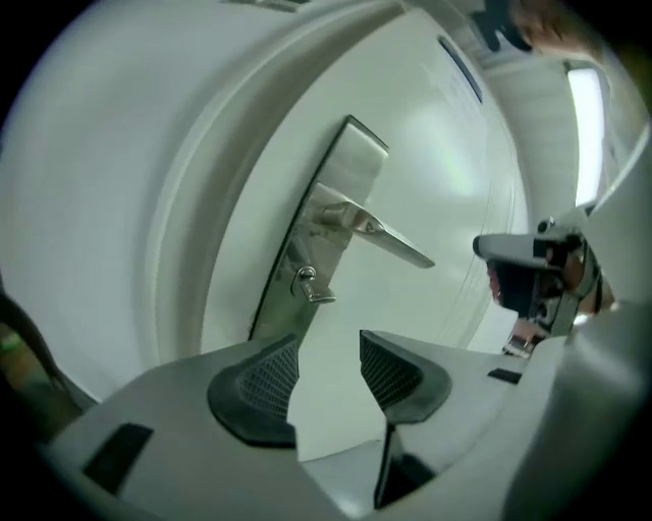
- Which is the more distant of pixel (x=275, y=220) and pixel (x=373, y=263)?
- Pixel (x=373, y=263).
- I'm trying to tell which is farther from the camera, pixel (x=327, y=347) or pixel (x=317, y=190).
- Pixel (x=327, y=347).
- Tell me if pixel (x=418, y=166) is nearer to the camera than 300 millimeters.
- Yes.
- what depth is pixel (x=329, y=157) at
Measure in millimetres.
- 141 millimeters.
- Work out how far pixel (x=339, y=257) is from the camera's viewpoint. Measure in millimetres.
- 173 millimeters.
